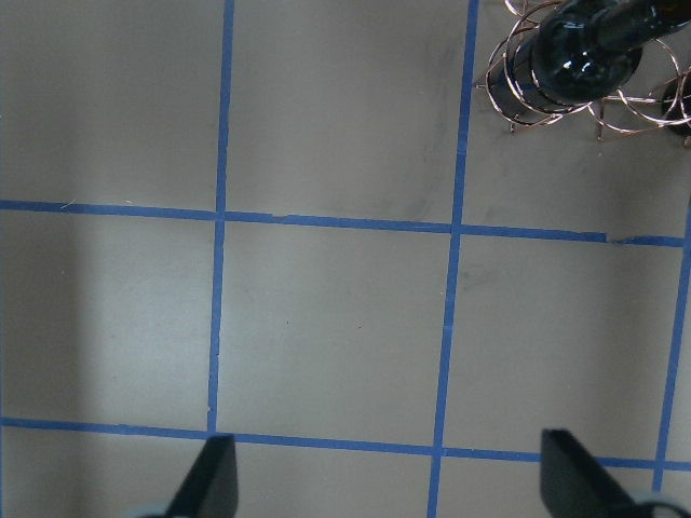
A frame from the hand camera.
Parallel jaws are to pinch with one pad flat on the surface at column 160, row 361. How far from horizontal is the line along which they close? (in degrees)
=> 90 deg
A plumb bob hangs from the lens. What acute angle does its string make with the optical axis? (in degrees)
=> 6 deg
